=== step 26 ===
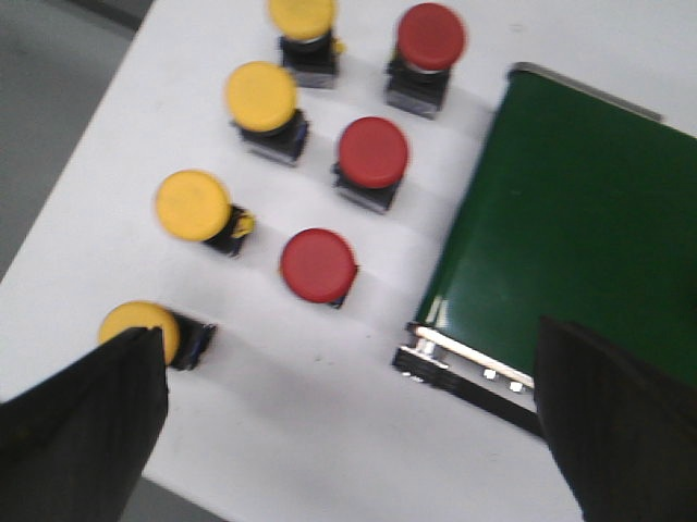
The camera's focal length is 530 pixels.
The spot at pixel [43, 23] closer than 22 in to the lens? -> no
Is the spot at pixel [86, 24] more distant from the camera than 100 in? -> no
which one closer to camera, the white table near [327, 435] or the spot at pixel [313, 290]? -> the spot at pixel [313, 290]
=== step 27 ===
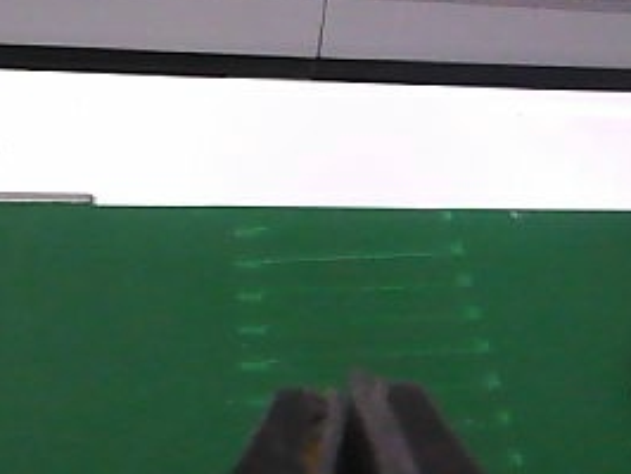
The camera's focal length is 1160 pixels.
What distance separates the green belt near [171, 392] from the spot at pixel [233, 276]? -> around 2.1 in
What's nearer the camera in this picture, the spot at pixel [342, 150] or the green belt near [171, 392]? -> the green belt near [171, 392]
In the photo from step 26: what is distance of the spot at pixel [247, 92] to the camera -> around 10.9 in
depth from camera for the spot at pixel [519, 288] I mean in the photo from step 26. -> around 10.5 in
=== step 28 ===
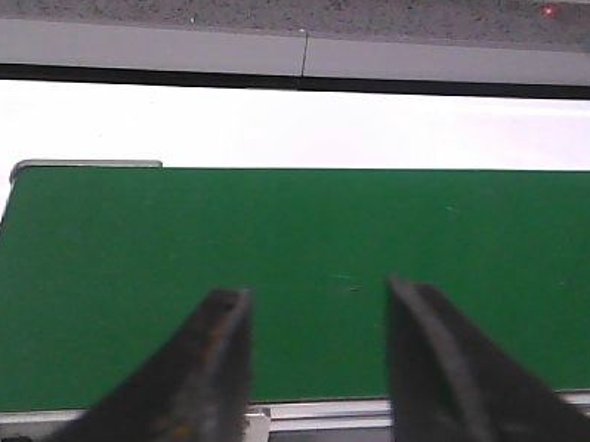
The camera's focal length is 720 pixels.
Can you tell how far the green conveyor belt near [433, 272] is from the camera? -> around 14.4 in
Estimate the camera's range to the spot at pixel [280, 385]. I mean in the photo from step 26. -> around 12.8 in
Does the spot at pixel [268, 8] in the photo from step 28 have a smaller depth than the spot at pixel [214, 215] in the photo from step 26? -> no
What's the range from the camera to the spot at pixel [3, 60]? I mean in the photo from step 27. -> around 23.0 in
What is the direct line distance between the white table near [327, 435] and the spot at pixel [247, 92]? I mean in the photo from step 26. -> around 8.0 in
